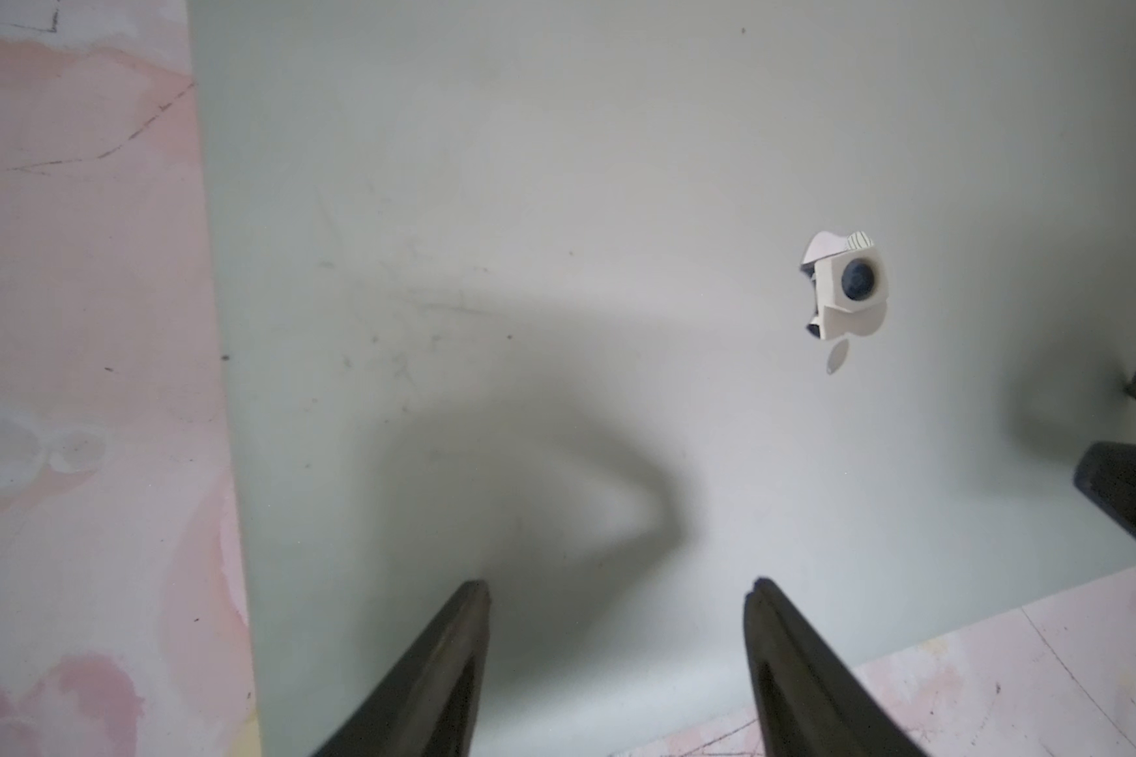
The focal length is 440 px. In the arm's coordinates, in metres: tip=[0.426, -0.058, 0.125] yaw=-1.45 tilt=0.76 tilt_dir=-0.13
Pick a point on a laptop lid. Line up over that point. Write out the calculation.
Laptop lid: at (542, 247)
Where the gripper would land: (607, 591)
Error right in the image ≈ -0.019 m
Error up in the image ≈ 0.073 m
Image right, in the arm's axes = (cos(yaw), sin(yaw)) = (cos(-1.45), sin(-1.45)) = (0.121, -0.993)
Image up, in the arm's axes = (-sin(yaw), cos(yaw)) = (0.993, 0.121)
Move = error right × image right + error up × image up = -0.019 × (0.121, -0.993) + 0.073 × (0.993, 0.121) = (0.070, 0.028) m
Target = tip + move = (0.426, -0.058) + (0.070, 0.028) = (0.496, -0.030) m
Distance to move = √(0.070² + 0.028²) = 0.075 m
Lined up to begin with (within 0.02 m)? 0.075 ≥ 0.02, so no
